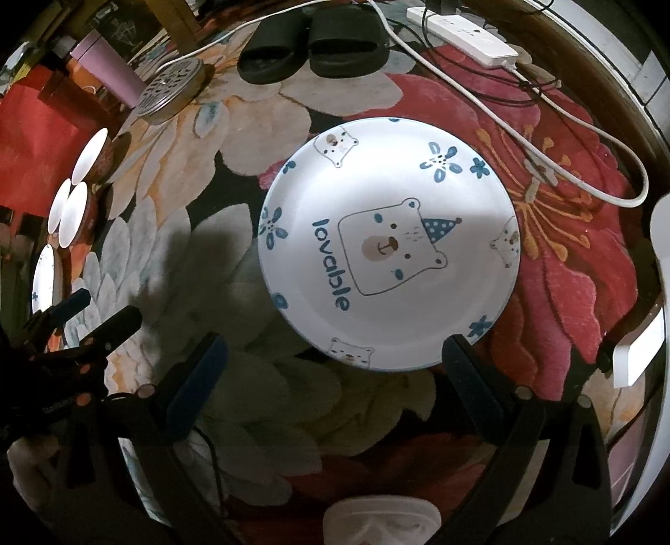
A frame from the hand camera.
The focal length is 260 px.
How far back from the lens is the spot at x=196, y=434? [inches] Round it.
About 8 in
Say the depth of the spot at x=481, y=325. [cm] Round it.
About 14 cm
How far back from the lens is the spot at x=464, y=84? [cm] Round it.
About 23 cm
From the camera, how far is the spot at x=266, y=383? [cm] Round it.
About 20 cm
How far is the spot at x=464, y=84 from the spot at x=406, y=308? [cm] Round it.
About 29 cm
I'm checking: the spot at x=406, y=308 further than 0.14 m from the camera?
Yes
